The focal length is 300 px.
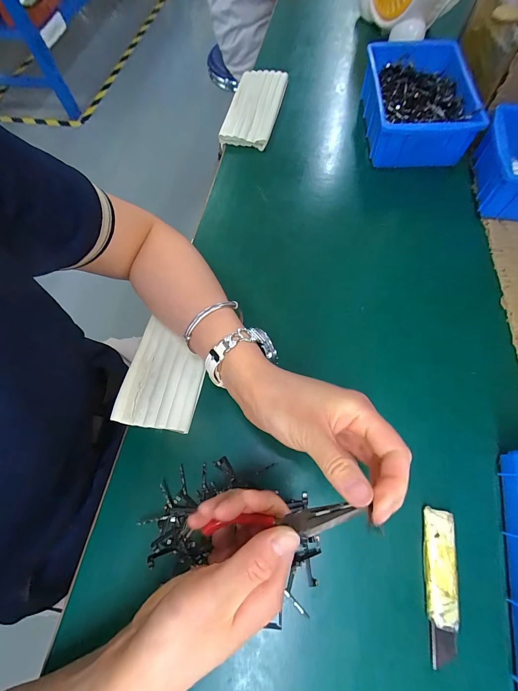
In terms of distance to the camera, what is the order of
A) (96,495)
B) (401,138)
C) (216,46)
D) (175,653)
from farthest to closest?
(216,46) > (401,138) > (96,495) > (175,653)

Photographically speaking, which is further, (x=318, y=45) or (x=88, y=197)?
(x=318, y=45)

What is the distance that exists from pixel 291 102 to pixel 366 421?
1.881ft

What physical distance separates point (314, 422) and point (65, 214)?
0.249 metres

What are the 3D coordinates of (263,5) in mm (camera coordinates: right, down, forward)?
(11, -900, 790)

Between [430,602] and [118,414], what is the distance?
0.313 meters

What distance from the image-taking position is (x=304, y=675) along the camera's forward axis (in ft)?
0.758

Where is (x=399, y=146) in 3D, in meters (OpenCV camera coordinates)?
(0.190, -0.270, 0.404)

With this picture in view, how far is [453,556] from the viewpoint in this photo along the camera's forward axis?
0.250 m

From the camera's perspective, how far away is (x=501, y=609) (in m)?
0.242

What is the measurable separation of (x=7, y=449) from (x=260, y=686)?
0.854 ft

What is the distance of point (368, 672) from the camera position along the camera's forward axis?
23.0cm

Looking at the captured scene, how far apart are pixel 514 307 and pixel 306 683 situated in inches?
16.06

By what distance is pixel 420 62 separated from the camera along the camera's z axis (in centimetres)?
43.4

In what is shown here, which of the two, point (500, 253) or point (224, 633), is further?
point (500, 253)

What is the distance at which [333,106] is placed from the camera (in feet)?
1.651

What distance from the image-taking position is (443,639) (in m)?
0.231

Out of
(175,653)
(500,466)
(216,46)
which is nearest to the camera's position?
(175,653)

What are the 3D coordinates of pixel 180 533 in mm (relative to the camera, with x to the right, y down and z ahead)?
(-71, 169, 268)

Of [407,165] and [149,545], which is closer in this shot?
[149,545]

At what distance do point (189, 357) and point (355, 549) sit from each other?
241mm

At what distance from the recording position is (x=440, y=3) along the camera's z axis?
1.540 feet

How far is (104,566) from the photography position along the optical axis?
263 mm
